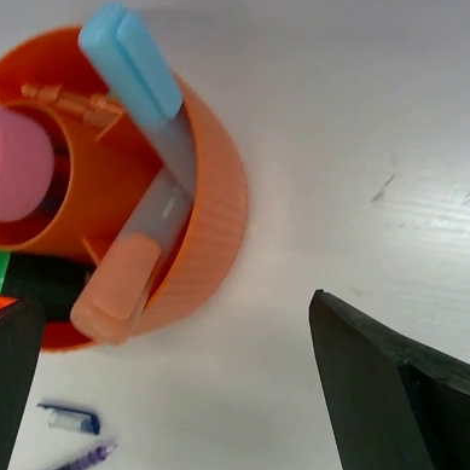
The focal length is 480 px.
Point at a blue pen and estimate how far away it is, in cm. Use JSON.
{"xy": [115, 40], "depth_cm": 16.1}
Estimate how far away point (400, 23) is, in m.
0.253
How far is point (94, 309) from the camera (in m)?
0.162
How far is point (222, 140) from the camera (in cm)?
23.0
